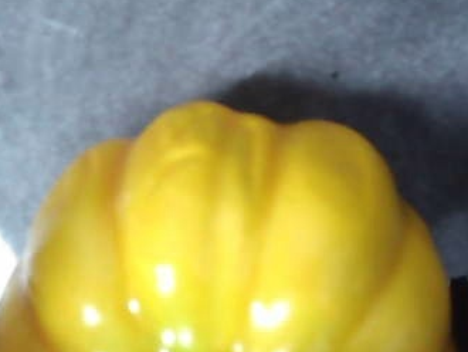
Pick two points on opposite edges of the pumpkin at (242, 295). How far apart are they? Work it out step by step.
Real size ≈ 7.1 cm
Edges: (3, 295), (448, 295)
Size in pixels = 448 - 3 = 445 px
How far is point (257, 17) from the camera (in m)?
0.126
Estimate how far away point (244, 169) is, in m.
0.097
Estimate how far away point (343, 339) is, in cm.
9.0
